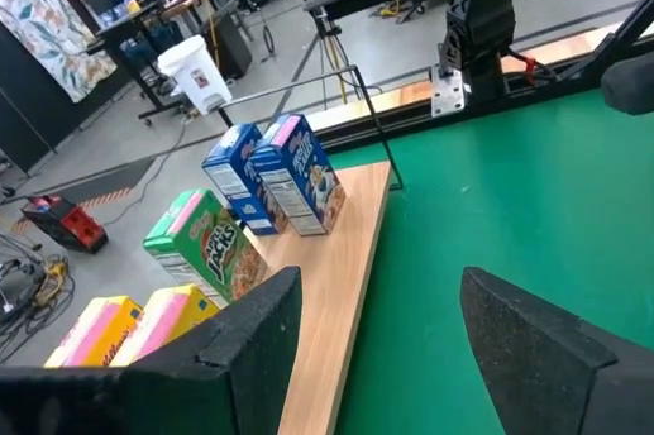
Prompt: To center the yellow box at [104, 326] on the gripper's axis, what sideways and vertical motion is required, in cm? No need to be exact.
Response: The alignment correction needed for the yellow box at [104, 326] in the tool frame is 19 cm to the left and 13 cm down.

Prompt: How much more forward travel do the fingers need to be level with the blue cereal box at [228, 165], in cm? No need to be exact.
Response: 34 cm more.

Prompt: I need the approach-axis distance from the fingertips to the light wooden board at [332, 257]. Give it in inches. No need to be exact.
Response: That'd be 12 in.

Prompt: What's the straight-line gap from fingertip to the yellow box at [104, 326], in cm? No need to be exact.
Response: About 28 cm straight-line.

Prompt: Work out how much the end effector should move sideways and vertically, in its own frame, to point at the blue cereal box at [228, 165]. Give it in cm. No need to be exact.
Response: The in-plane displacement from the gripper axis to the blue cereal box at [228, 165] amounts to 14 cm to the left and 5 cm down.

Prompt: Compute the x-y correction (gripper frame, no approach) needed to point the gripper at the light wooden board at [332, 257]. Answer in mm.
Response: To center the light wooden board at [332, 257] on the tool axis, the gripper moves 26 mm to the left and 142 mm down.

